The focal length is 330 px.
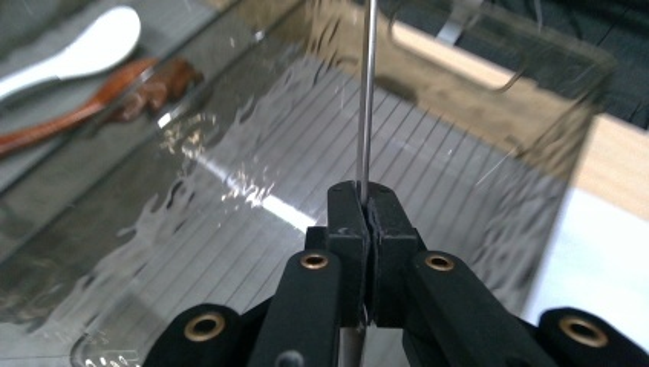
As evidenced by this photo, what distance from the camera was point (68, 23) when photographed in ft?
0.841

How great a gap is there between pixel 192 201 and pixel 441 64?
0.580 feet

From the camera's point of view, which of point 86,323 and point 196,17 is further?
point 196,17

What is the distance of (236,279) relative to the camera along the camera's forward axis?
7.13 inches

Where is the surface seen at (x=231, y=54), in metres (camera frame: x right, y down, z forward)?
(-0.050, -0.071, 0.181)

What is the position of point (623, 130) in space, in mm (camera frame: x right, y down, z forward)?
(231, -41, 255)

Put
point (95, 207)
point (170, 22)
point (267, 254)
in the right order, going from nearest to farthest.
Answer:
1. point (95, 207)
2. point (267, 254)
3. point (170, 22)

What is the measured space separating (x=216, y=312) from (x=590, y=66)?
20.0 cm

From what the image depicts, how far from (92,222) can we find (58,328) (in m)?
0.070

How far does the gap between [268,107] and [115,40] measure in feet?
0.417

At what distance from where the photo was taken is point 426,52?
217 mm

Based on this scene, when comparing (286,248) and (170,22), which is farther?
(170,22)

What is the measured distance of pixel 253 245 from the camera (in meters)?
0.189

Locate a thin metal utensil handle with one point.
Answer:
(365, 98)

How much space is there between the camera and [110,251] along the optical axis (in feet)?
0.506

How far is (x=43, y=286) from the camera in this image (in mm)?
136

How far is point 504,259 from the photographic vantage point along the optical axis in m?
0.147

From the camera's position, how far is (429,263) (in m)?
0.069
